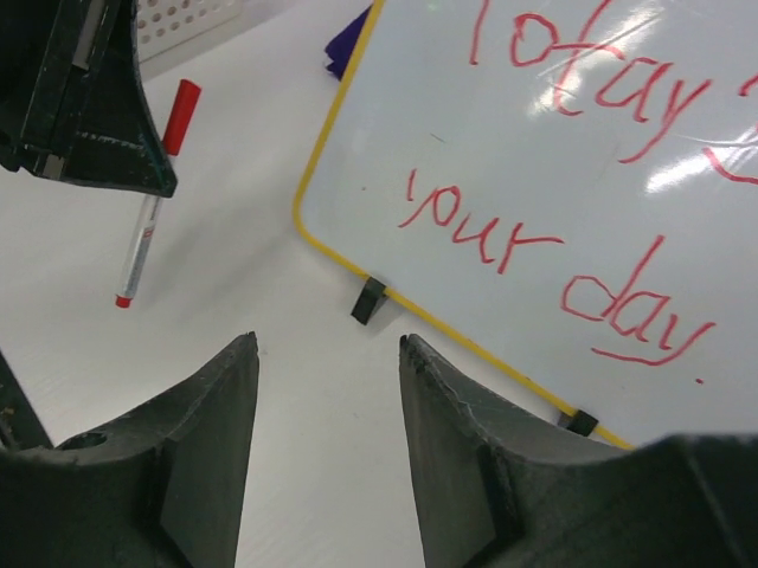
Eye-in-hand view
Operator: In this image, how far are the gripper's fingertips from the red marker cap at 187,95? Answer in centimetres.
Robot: ~18.7 centimetres
